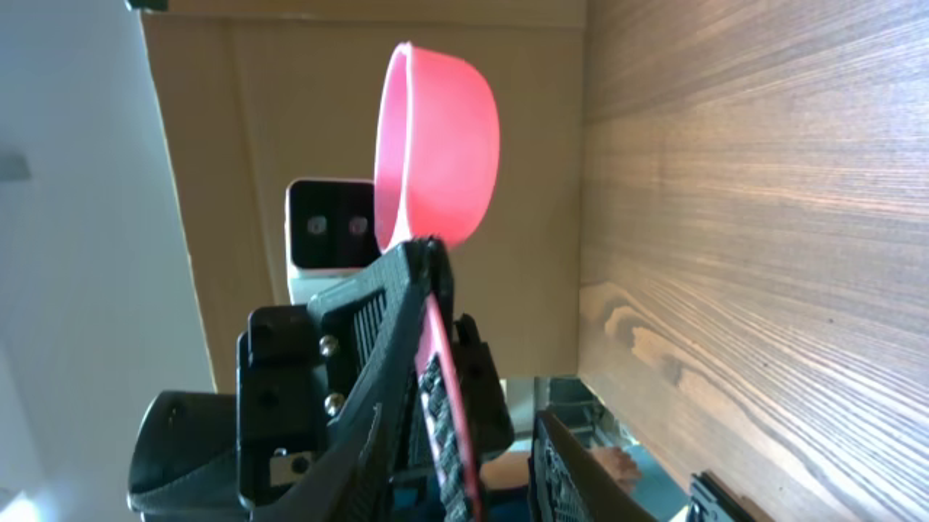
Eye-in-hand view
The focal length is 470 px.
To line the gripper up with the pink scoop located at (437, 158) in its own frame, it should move 0.3in left and 1.6in up.
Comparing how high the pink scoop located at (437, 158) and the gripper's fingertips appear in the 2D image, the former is higher.
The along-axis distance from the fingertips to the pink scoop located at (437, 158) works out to 2.9in.
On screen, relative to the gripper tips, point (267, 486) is lower.
